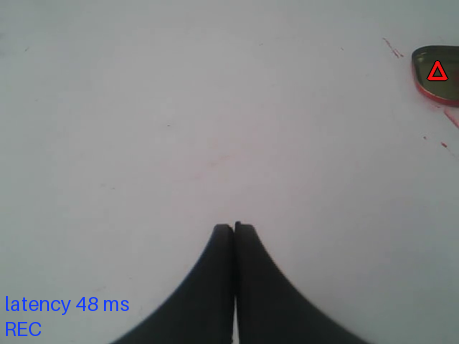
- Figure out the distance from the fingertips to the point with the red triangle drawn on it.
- approx. 0.349 metres
